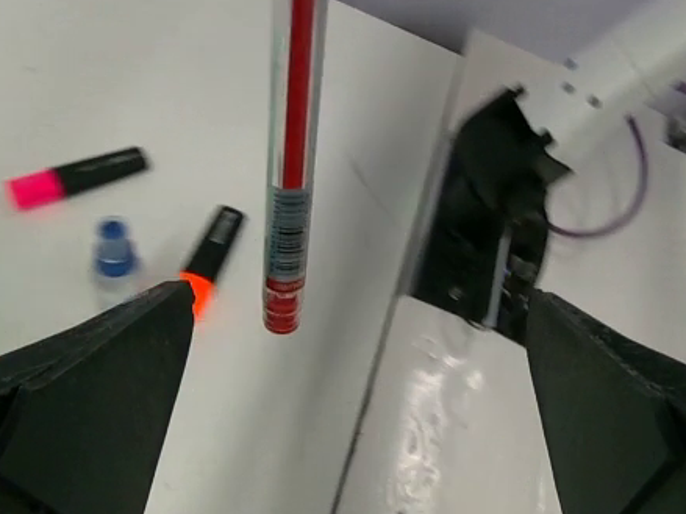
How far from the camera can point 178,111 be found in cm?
56.7

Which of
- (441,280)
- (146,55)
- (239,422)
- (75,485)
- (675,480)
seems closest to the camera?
(675,480)

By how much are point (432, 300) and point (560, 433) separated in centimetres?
40.8

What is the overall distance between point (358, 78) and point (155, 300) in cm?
55.9

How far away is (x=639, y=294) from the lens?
60.3cm

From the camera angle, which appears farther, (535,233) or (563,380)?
(535,233)

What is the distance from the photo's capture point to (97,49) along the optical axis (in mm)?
579

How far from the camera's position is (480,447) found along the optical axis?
18.80 inches

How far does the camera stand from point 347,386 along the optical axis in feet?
1.567

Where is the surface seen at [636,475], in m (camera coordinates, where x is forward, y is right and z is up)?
(0.083, 0.041, -0.030)

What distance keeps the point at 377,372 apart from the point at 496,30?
1.519ft

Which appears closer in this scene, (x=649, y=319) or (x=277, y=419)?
(x=277, y=419)

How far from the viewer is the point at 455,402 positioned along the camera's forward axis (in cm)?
49.1

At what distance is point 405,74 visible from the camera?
2.210 ft

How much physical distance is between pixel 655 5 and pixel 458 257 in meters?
0.257

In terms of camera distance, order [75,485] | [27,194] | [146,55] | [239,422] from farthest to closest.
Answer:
[146,55] > [27,194] > [239,422] > [75,485]

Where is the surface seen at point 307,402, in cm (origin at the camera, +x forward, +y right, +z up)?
(46.4, -2.6, -10.8)

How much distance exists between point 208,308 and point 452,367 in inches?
7.92

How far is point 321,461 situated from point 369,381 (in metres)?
0.072

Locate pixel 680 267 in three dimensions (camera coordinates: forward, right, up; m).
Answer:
(0.634, 0.362, -0.012)

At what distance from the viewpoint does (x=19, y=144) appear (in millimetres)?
509

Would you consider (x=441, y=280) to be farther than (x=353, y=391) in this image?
Yes

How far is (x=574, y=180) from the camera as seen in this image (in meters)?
0.655
